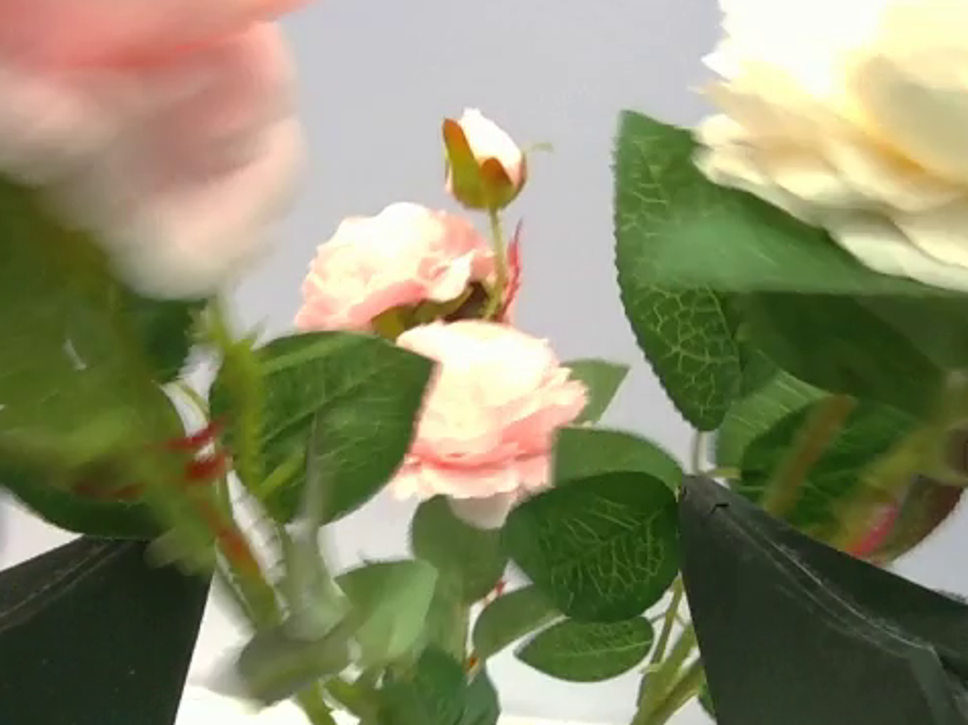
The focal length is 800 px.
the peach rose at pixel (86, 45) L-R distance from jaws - Left by 0.029 metres
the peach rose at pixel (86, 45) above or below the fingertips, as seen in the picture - Above
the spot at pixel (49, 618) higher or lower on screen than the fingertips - Lower
